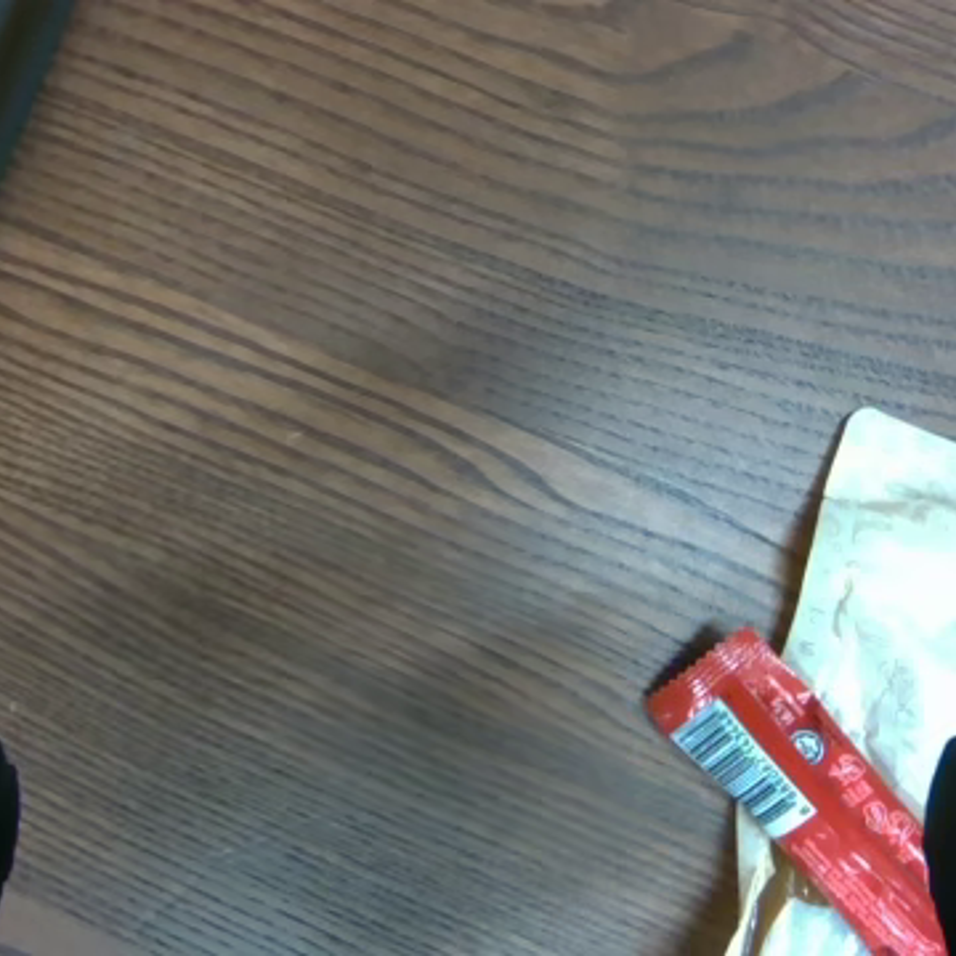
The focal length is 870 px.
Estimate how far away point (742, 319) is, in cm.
22.4
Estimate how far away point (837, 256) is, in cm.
22.5
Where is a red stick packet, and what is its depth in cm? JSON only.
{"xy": [736, 713], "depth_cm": 20.6}
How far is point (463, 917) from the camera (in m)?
0.217
